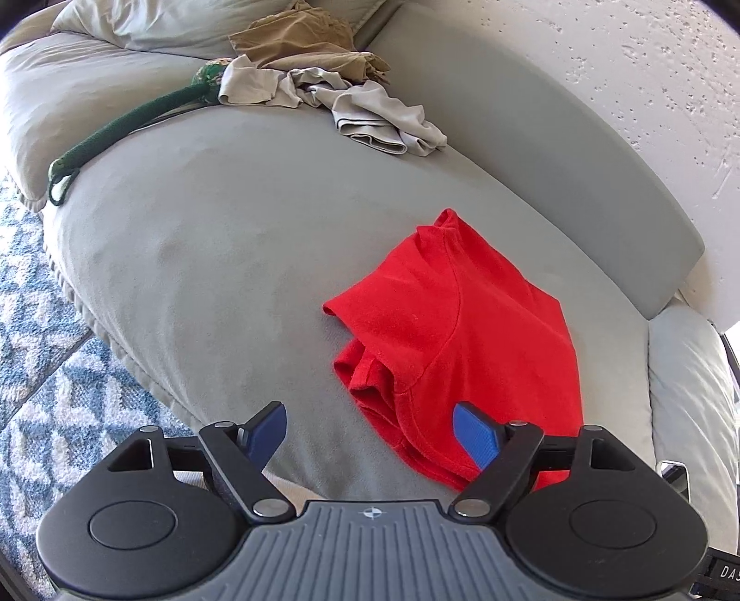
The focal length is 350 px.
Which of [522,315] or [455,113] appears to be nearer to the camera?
[522,315]

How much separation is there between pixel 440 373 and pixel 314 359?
0.07 m

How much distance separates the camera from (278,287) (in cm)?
21.4

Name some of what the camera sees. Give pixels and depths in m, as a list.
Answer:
- grey sofa [222, 258]: 0.206 m

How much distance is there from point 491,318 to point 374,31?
70.1 centimetres

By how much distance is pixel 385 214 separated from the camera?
33.5 centimetres

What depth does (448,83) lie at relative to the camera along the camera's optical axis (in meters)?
0.55

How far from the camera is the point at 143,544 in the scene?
0.04 m

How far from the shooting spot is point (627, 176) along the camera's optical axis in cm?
50.5

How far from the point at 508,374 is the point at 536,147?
1.774 feet

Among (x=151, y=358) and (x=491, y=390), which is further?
(x=491, y=390)

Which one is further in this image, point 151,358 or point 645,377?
point 645,377

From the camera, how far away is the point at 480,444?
110 millimetres

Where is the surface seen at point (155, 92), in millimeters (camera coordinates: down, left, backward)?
(-318, 300, -317)

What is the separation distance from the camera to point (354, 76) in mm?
433

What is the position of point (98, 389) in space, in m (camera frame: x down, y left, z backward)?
(0.106, 0.449, -0.418)

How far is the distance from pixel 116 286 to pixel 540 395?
323 millimetres

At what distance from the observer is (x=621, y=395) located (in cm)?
36.9
